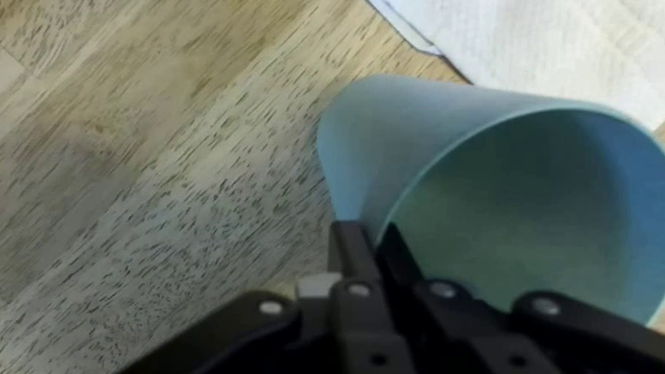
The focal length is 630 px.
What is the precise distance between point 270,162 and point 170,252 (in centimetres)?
7.0

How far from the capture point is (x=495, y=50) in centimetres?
31.9

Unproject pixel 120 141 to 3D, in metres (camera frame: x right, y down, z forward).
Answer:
(-0.103, -0.022, 0.296)

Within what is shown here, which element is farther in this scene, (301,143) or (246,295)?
(301,143)

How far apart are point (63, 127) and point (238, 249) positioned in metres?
0.107

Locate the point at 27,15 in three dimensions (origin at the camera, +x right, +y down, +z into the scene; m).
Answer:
(-0.138, -0.078, 0.271)

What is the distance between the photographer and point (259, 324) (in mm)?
113

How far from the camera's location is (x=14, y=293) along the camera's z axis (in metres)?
0.305

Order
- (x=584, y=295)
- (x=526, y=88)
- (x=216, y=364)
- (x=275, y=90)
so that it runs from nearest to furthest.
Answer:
(x=216, y=364) → (x=584, y=295) → (x=275, y=90) → (x=526, y=88)

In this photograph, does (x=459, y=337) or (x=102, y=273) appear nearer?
(x=459, y=337)

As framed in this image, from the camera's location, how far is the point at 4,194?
0.291 meters

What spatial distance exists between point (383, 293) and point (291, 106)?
192 mm

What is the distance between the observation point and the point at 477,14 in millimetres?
312

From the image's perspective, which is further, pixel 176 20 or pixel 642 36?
pixel 642 36

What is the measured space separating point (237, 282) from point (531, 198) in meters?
0.161

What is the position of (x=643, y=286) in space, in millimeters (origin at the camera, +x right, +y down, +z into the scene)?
(88, 29, 193)

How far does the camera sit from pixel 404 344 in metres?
0.104

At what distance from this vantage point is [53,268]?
0.306 metres

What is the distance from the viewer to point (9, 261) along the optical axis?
30.0cm

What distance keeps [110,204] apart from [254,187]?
7.3cm

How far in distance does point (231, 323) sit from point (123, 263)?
22.0 centimetres

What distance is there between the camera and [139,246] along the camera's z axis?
31.3cm

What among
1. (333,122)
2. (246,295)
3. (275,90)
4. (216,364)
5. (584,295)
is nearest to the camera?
(216,364)
